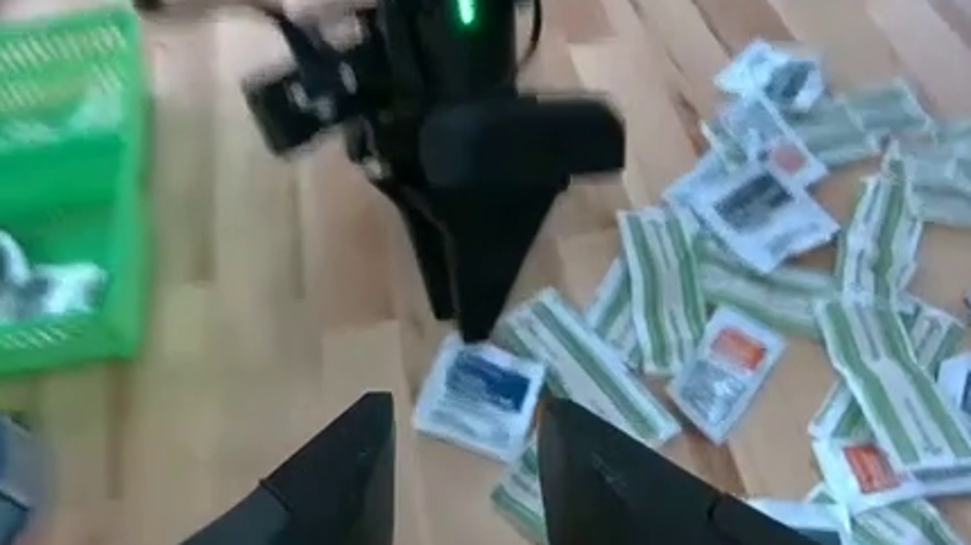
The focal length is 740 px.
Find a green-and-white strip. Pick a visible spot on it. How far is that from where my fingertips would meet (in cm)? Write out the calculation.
Where the fingertips would meet: at (482, 438), depth ≈ 11.0 cm
Green-and-white strip: at (542, 333), depth ≈ 35.8 cm
Forward = object depth − fingertip depth = 35.8 − 11.0 = 24.8 cm
Right of the fingertips ≈ 5.2 cm
Down from the fingertips ≈ -0.8 cm
Total distance = √(forward² + right² + down²) = √(24.8² + 5.2² + (-0.8)²) = 25.4 cm
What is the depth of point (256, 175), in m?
0.442
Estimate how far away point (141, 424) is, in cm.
35.7
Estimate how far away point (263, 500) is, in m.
0.071
